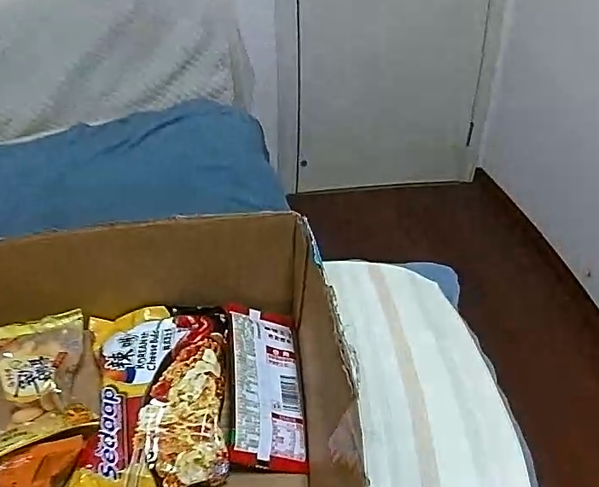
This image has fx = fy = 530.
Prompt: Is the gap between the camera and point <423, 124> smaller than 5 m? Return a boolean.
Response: True

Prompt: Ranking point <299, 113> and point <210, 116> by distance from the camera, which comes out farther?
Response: Point <299, 113>.

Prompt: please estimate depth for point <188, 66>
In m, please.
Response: 1.92 m.

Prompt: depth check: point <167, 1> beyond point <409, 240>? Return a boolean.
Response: False

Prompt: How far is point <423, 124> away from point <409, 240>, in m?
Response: 0.71 m.

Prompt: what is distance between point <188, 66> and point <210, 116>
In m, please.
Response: 0.23 m.

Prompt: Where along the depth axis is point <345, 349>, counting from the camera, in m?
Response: 0.35 m.

